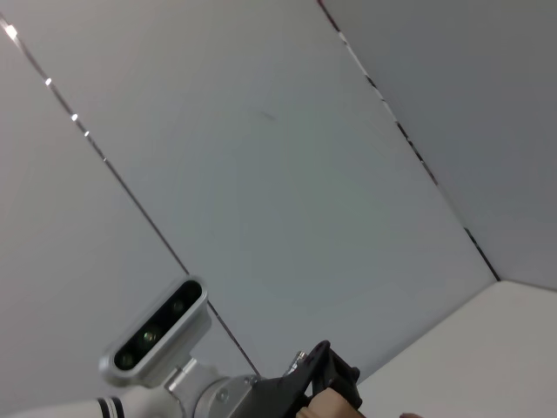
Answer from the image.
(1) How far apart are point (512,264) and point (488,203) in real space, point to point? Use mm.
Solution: Approx. 113 millimetres.
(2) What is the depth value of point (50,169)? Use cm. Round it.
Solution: Approx. 75 centimetres.
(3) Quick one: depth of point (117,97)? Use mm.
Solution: Approx. 766 millimetres.
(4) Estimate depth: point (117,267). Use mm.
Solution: Approx. 767 millimetres.
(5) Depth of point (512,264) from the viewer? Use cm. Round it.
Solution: Approx. 80 centimetres.
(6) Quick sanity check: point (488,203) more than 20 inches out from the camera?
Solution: Yes.
